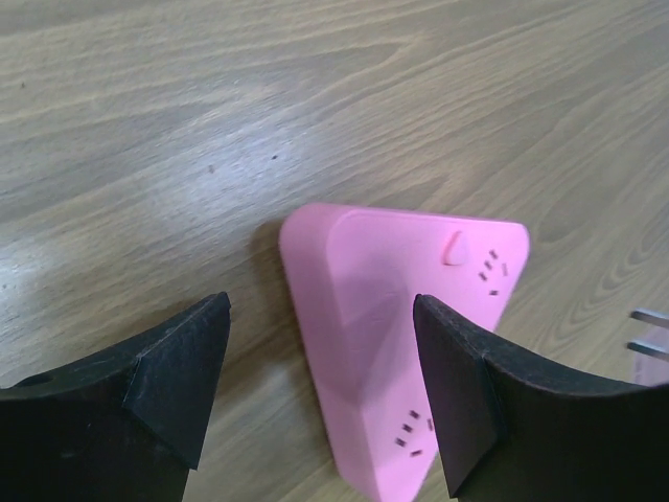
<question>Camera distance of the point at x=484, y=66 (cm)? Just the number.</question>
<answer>23.9</answer>
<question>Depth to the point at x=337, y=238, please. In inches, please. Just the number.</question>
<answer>5.4</answer>
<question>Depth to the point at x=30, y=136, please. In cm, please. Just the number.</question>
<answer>13.4</answer>
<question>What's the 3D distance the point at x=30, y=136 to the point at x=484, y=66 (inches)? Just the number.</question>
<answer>8.9</answer>
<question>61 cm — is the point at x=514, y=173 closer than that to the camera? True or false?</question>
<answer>True.</answer>
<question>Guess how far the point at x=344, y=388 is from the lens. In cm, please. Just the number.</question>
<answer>15.4</answer>
